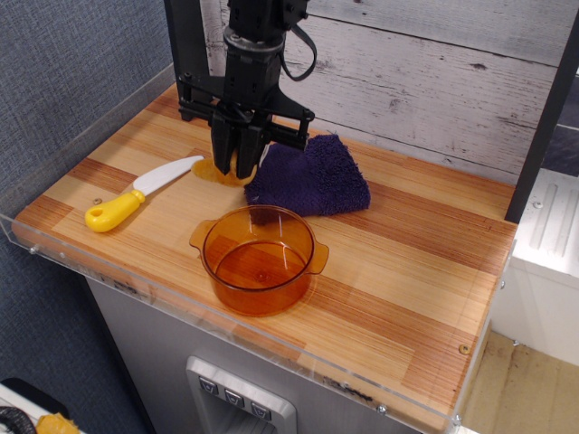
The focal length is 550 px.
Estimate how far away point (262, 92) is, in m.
0.377
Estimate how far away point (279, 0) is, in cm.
34.2
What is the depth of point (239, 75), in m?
0.372
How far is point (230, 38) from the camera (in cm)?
35.4
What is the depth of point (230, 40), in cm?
35.2
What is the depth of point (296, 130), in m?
0.402
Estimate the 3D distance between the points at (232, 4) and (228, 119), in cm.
8.3
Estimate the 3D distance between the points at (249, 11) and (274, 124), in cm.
8.7
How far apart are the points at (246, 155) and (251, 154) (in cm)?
0.4
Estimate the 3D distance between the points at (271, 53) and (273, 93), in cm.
4.7
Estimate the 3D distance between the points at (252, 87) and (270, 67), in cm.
1.9
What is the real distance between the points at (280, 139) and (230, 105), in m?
0.045
